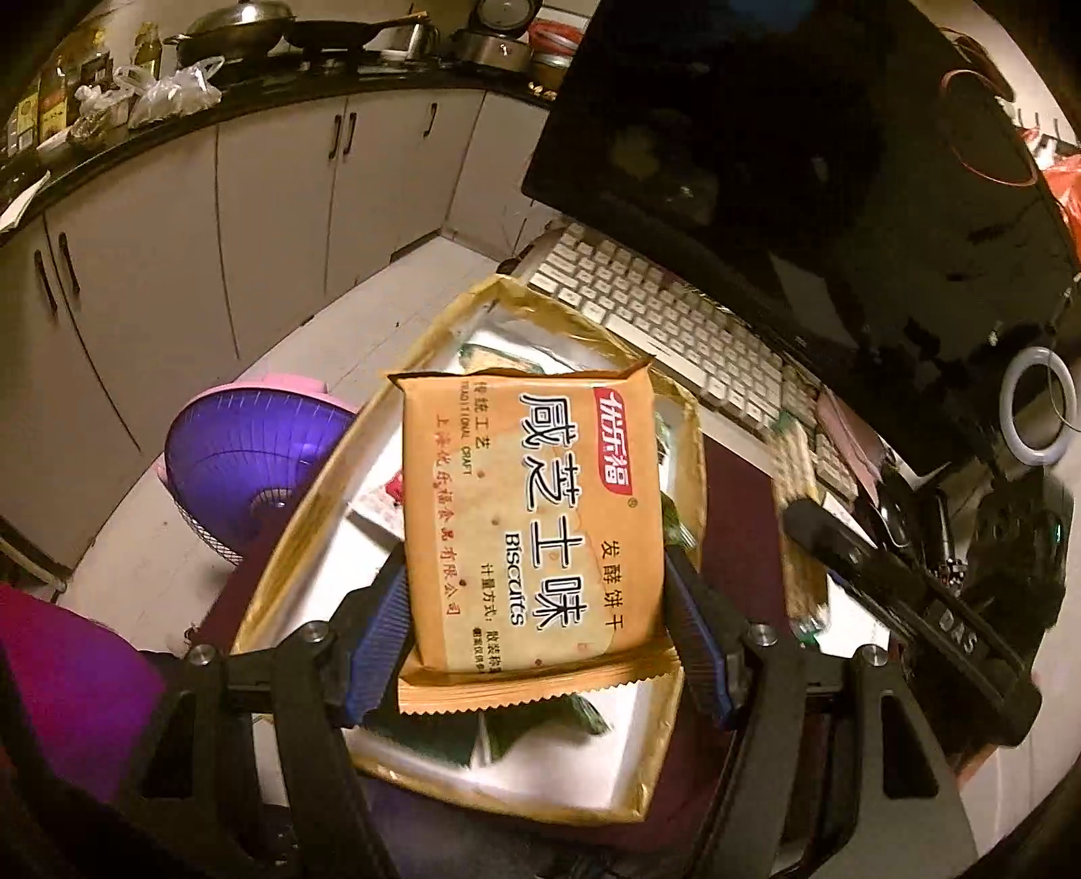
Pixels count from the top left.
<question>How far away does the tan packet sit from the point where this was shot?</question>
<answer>9.5 cm</answer>
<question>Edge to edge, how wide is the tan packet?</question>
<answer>6.2 cm</answer>
